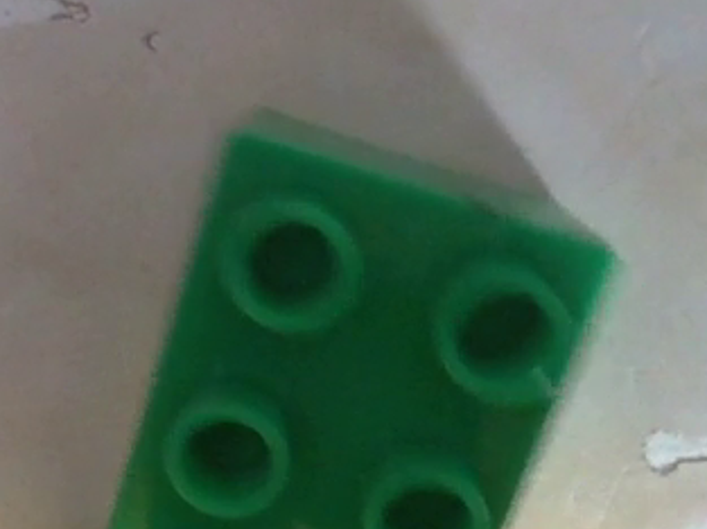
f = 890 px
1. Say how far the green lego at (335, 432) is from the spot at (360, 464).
0.003 m
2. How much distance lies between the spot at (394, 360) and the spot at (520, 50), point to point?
0.033 m
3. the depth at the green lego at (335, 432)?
0.070 m
